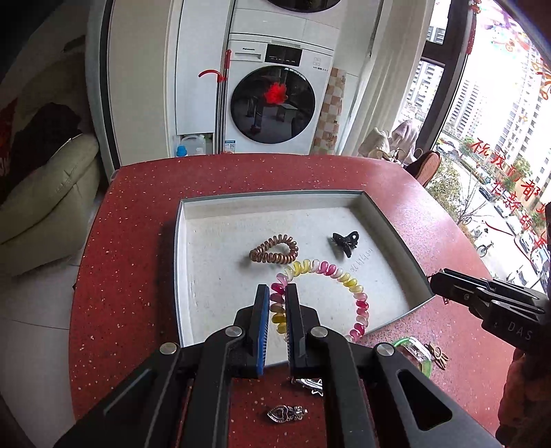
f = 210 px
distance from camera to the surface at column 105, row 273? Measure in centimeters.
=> ~20.1 centimeters
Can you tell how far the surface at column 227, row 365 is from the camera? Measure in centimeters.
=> ~6.1 centimeters
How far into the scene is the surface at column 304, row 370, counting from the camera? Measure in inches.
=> ~2.5 inches
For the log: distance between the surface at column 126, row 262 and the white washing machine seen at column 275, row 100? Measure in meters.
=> ~1.142 meters
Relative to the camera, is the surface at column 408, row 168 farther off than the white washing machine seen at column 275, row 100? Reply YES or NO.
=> NO
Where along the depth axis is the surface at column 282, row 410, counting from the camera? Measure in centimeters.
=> ~14.1 centimeters
